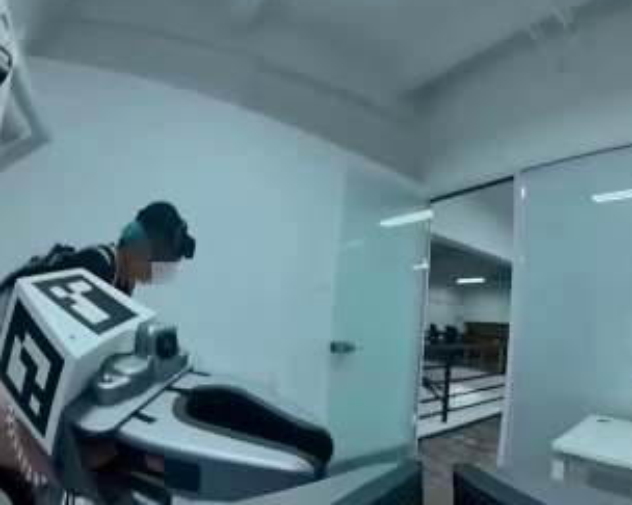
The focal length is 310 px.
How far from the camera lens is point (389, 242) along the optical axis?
2.412 metres

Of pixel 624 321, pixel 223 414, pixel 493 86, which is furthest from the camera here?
pixel 493 86

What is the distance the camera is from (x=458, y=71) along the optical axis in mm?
2370

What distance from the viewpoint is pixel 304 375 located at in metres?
2.019

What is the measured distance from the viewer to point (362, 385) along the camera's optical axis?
215.3cm

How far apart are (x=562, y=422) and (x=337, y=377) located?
149.6 cm

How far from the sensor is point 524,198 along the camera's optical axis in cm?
175.6

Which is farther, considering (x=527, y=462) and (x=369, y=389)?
(x=369, y=389)

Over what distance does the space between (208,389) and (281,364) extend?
1886mm

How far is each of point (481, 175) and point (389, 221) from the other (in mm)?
790

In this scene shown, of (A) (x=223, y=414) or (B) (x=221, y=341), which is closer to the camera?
(A) (x=223, y=414)

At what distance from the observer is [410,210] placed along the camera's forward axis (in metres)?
2.536

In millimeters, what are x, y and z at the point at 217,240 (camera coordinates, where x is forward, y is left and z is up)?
(1976, 588, 79)

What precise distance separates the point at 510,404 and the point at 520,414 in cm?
9.8

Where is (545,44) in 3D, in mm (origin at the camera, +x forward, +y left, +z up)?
(1778, -1553, 1686)

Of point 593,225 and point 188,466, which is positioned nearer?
point 188,466

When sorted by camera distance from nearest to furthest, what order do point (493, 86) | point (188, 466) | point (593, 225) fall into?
point (188, 466) < point (593, 225) < point (493, 86)

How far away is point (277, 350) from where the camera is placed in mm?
1988

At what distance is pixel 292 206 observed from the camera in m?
2.168

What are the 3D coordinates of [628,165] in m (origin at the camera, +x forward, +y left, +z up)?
(1.166, -1.650, 0.585)

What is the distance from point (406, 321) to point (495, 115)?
1784mm

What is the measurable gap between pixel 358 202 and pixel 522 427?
1.934m

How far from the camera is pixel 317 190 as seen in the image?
7.388ft
